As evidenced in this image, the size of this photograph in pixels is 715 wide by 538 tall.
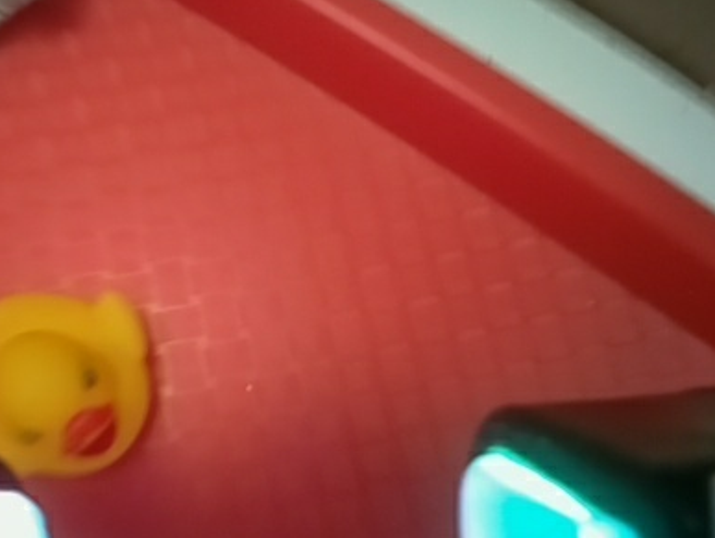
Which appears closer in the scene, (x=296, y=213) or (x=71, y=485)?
(x=71, y=485)

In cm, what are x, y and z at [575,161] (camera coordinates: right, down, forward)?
(4.2, -2.1, 12.4)

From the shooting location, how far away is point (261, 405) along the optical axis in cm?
11.6

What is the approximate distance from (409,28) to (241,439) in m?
0.087

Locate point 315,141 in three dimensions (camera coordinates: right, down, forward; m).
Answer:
(-0.009, -0.027, 0.131)

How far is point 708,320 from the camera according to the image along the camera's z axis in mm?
134

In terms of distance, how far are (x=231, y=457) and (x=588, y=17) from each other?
139mm

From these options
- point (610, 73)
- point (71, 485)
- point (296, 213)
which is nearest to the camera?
point (71, 485)

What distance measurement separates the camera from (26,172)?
117 mm

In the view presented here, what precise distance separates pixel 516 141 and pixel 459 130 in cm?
1.1

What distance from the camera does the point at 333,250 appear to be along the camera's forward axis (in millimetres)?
126

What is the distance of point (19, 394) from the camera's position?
0.090 meters

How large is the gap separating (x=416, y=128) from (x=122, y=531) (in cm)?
9.9

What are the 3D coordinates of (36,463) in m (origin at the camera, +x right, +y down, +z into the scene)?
(-0.053, 0.032, 0.093)

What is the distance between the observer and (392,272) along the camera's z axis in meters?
0.128

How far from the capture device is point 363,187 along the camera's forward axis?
0.131 meters

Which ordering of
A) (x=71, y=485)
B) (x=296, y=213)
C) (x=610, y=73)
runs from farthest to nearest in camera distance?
(x=610, y=73) → (x=296, y=213) → (x=71, y=485)

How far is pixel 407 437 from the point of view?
0.121m

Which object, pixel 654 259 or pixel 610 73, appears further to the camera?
pixel 610 73

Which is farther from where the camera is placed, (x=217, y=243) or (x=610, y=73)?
(x=610, y=73)

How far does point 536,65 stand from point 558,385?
0.260 feet

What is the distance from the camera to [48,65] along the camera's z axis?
0.124 m
